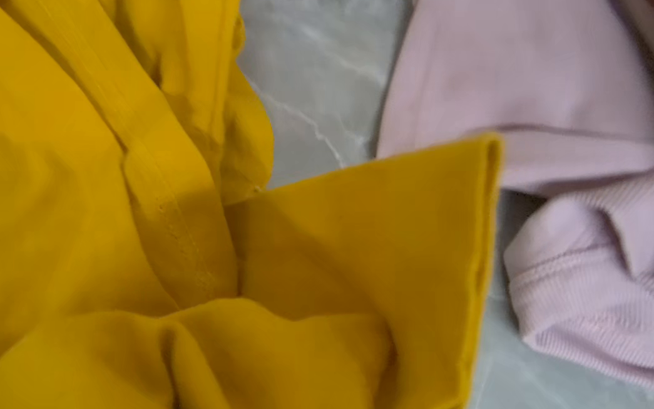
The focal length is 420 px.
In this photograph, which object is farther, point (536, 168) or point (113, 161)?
point (536, 168)

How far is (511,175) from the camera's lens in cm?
20.3

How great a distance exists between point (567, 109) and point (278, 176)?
0.130 m

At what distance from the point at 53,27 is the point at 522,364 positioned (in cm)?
25.0

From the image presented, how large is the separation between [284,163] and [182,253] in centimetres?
7.3

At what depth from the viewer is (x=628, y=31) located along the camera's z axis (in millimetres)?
206

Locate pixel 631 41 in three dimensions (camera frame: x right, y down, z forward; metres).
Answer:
(0.124, -0.061, 0.203)

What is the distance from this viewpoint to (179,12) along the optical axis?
19.1 centimetres

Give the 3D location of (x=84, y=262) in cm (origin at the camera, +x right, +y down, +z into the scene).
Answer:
(-9.5, 2.1, 15.1)

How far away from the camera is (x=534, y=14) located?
218mm

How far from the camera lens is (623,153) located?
19.2 centimetres

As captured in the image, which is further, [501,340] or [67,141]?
[501,340]

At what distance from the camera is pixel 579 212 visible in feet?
0.630

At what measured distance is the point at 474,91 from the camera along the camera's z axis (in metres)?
0.224

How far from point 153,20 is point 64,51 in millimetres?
44

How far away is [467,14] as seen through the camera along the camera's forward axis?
0.747 ft

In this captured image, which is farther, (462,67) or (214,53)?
(462,67)

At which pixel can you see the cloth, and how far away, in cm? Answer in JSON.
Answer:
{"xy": [37, 254], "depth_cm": 14.8}
